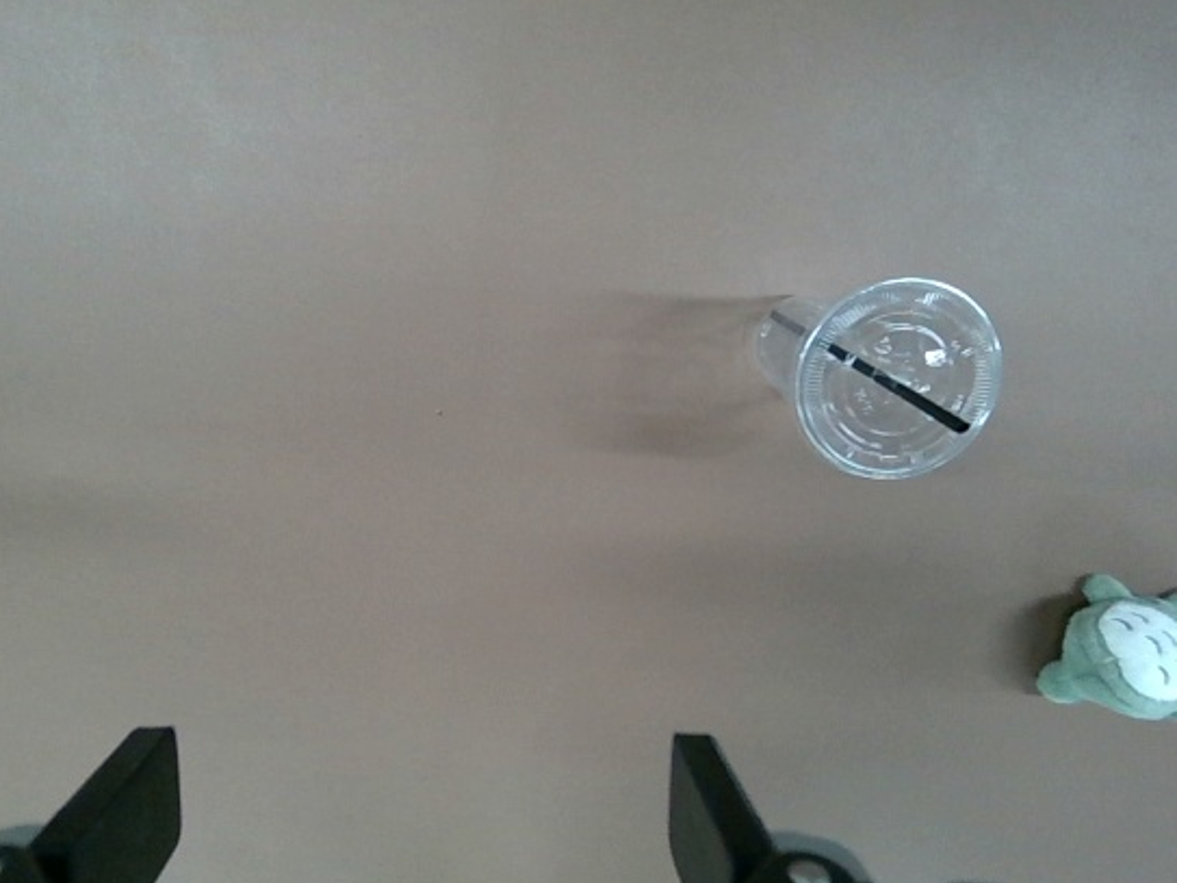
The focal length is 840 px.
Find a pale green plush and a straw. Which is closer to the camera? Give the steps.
Pale green plush: pixel (1123, 651), depth ~ 52.2 cm
Straw: pixel (939, 415), depth ~ 37.0 cm
Depths: 37.0 < 52.2
Answer: straw
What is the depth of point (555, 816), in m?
0.631
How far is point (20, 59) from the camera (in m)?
0.502
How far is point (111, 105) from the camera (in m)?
0.508
